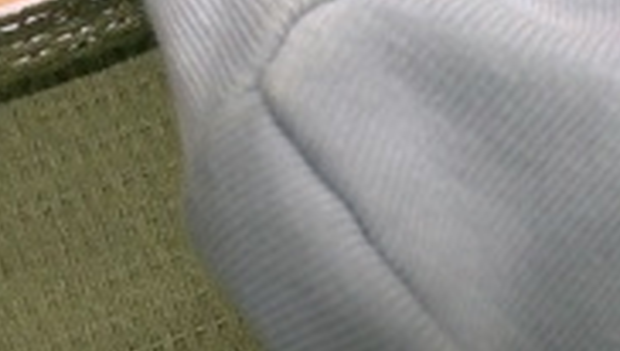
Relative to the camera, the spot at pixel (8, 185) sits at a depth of 45.8 cm.
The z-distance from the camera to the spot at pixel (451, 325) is 6.3 cm.
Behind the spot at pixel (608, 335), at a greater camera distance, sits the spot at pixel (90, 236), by 38.2 cm.
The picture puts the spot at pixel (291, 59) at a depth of 6.6 cm.
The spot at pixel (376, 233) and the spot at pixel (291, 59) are 1.7 cm apart.
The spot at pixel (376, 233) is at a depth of 6.2 cm.
